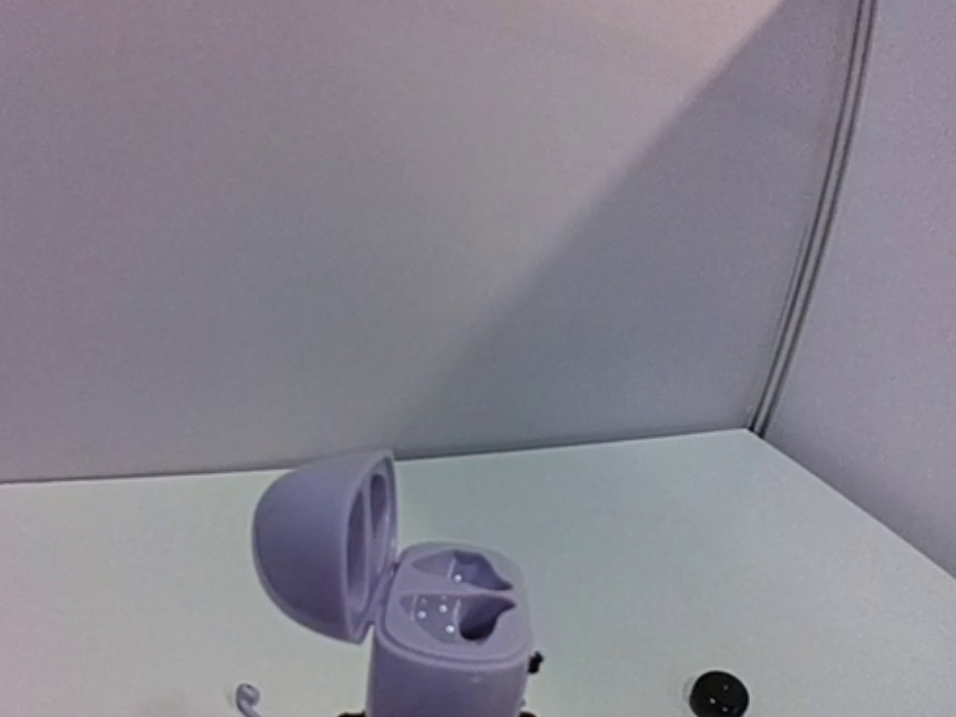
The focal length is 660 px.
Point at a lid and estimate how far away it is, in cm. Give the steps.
Position in the image: (328, 517)
Edge pixels: (325, 460), (325, 634)
Span in pixels = 634 - 460 = 174 px
True span ≈ 2.3 cm
Distance = focal length · true span / span in pixels = 660 · 2.3 / 174 = 8.7 cm
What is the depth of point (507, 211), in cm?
67.9
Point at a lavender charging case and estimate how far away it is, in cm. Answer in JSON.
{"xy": [444, 604], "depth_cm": 8.6}
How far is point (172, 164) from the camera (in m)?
0.520
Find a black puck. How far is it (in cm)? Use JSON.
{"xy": [721, 696], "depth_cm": 45.7}
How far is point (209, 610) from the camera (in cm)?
48.7
